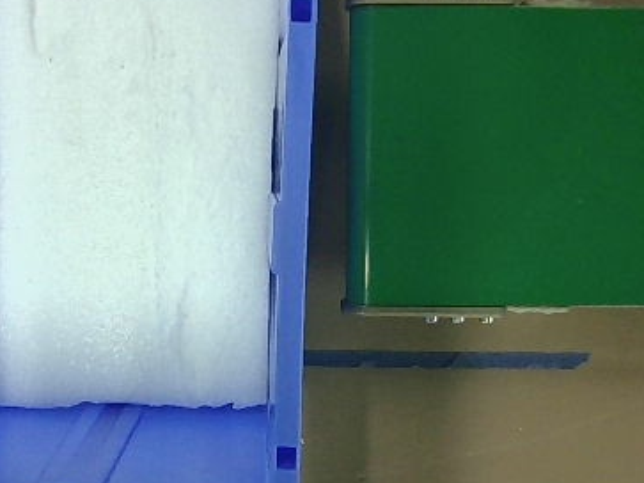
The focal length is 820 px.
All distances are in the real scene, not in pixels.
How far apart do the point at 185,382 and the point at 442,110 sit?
19.9 cm

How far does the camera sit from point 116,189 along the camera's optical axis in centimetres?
43.7

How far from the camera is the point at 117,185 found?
17.21 inches

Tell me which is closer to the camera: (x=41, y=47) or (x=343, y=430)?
(x=41, y=47)

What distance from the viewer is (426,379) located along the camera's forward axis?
0.49 metres

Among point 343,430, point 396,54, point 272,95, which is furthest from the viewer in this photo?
point 343,430

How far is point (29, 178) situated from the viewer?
1.421ft

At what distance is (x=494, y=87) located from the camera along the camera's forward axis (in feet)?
1.34

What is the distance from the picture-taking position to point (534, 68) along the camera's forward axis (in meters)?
0.41

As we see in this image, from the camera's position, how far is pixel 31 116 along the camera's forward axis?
0.43 metres

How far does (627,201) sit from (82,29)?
0.961ft

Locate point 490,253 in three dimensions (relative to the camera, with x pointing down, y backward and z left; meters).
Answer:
(0.006, -0.416, -0.083)

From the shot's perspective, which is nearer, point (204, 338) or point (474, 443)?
point (204, 338)

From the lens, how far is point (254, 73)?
0.44 m

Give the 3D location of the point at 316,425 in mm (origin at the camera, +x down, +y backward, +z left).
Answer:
(110, -491, 3)

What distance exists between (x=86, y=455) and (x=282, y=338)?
0.389ft

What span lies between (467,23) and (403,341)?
0.19 metres

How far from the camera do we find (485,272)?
416mm

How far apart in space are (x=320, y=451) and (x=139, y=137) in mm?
213

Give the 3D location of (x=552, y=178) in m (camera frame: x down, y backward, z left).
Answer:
(-0.031, -0.416, -0.113)

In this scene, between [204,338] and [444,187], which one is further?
[204,338]

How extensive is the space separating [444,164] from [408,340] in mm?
125

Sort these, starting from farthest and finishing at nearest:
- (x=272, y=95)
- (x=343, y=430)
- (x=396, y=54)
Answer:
1. (x=343, y=430)
2. (x=272, y=95)
3. (x=396, y=54)
